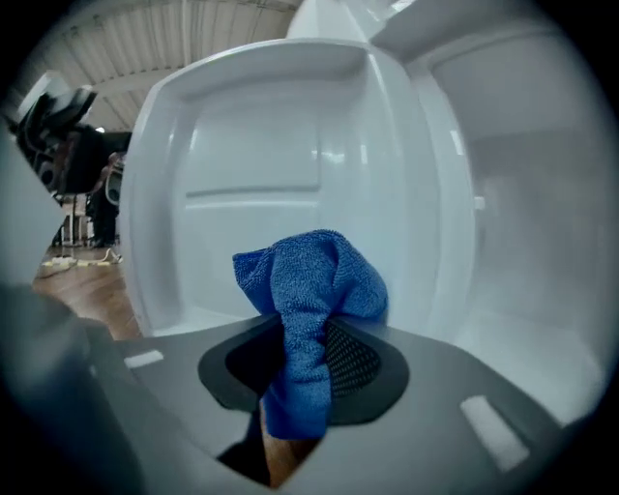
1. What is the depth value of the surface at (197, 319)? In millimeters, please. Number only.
171
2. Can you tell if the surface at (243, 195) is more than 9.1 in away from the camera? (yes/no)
no
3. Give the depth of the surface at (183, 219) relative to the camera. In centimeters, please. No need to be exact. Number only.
17
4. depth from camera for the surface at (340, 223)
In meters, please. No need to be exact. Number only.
0.15
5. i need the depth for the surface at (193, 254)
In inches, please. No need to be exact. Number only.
7
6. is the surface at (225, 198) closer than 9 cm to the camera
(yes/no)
no
